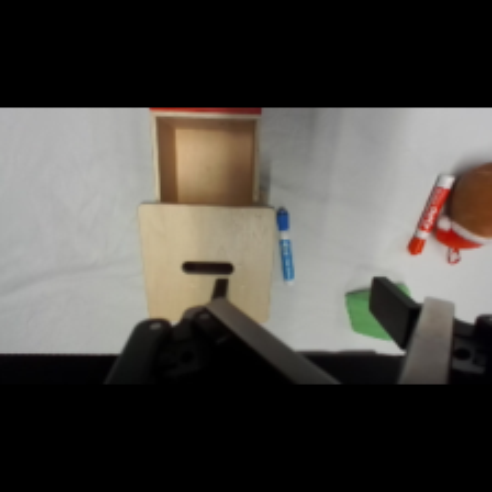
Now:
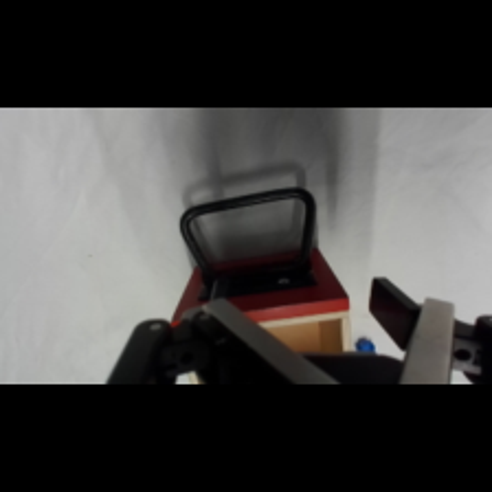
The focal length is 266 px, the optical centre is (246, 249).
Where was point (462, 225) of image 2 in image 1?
[350, 123]
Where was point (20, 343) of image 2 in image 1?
[16, 161]
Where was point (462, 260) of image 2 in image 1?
[350, 151]
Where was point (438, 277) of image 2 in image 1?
[334, 163]
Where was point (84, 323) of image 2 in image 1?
[74, 152]
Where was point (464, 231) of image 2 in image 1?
[351, 128]
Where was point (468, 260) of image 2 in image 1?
[354, 152]
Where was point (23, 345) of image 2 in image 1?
[17, 164]
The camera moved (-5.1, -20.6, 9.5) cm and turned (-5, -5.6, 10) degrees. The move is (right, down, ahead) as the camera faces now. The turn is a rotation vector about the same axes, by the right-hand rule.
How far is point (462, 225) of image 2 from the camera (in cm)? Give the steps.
In image 1: (350, 123)
Lens distortion: small
Without the rotation = (350, 123) rotated by (5, 5.6, -10) degrees = (359, 67)
Parallax in y = 67 - 225 = -158 px
Pixels from centre = 67 - 249 = -182 px
Depth = (focal length * move down - pixels from centre * move ahead) / parallax = (266 * (-20.6) - (-182) * 9.5) / (-158) = (-5479.6 - (-1729)) / (-158) = -3750.6 / (-158) = 23.7 cm
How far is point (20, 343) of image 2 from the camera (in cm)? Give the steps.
In image 1: (16, 161)
Lens distortion: small
Without the rotation = (16, 161) rotated by (5, 5.6, -10) degrees = (40, 180)
Parallax in y = 180 - 343 = -163 px
Pixels from centre = 180 - 249 = -69 px
Depth = (focal length * move down - pixels from centre * move ahead) / parallax = (266 * (-20.6) - (-69) * 9.5) / (-163) = (-5479.6 - (-655.5)) / (-163) = -4824.1 / (-163) = 29.6 cm
